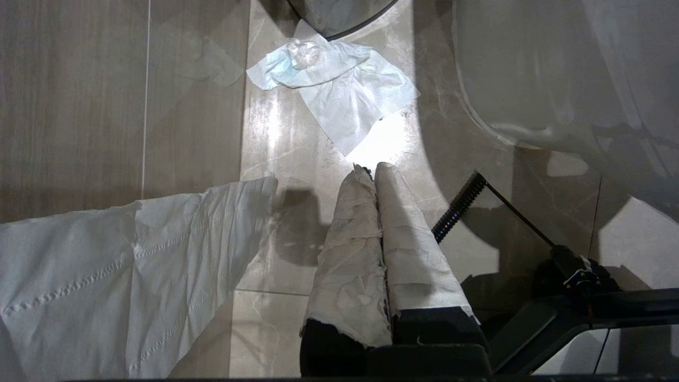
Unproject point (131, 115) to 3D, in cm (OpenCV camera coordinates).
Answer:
(-17.7, -6.9, 29.6)

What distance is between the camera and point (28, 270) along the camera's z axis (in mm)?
93

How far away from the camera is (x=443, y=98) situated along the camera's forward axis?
0.58m

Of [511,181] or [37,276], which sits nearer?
[37,276]

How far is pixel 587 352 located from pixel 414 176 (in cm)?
33.3

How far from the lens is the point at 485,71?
50.9cm

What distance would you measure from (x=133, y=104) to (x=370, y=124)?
364 millimetres

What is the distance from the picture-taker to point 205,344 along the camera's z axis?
50.4 cm

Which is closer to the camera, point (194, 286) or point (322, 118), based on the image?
point (194, 286)

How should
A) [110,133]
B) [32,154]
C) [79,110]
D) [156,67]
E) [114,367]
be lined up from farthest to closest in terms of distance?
1. [156,67]
2. [110,133]
3. [79,110]
4. [32,154]
5. [114,367]

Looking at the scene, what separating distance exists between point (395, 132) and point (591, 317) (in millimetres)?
366

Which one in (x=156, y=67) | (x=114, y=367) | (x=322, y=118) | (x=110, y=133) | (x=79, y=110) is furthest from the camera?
(x=322, y=118)

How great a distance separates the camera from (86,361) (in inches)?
4.77

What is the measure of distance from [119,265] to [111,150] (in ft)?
0.60

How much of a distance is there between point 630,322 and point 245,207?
0.40m

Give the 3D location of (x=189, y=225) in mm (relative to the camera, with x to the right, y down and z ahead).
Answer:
(-83, 16, 193)

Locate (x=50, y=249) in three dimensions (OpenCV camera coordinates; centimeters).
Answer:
(-8.3, 1.5, 9.9)

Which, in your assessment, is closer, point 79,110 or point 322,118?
point 79,110

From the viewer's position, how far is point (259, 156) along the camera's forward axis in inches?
23.19

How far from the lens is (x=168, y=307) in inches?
7.06

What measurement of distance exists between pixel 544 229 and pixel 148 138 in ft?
2.01

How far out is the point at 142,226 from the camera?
14.7 cm

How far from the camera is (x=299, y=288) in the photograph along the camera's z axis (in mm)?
599
